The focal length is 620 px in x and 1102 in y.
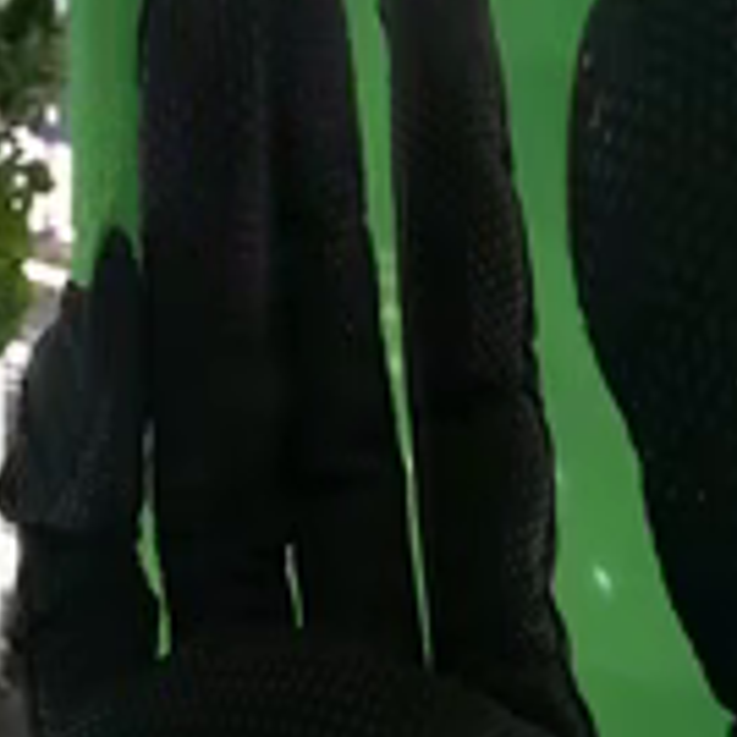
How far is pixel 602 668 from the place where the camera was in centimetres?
131.1

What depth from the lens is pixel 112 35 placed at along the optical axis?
1143mm

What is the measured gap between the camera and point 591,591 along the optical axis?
4.242 ft

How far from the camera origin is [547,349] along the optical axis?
1.245m

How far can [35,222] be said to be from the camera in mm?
2559

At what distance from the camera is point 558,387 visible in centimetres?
125.2
